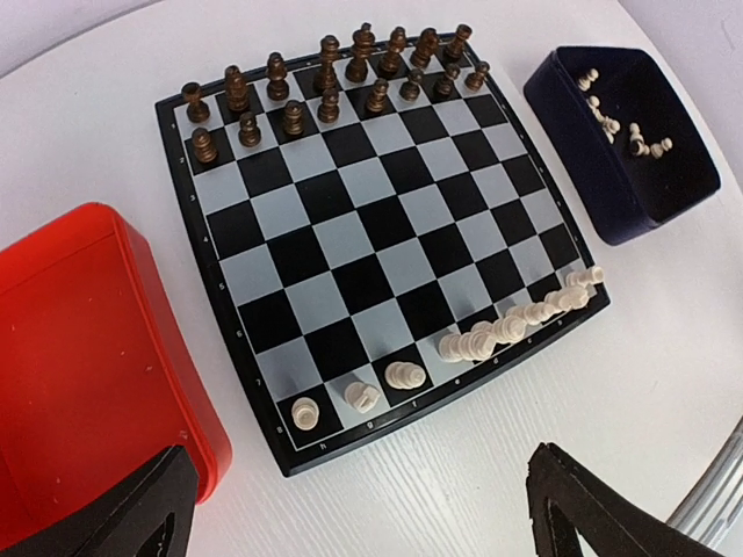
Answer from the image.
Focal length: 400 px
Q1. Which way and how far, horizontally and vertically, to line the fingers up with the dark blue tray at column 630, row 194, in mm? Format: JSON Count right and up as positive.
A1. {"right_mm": 218, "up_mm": 31}

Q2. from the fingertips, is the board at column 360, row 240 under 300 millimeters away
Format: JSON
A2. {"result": true}

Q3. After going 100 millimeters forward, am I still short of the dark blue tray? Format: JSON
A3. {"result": true}

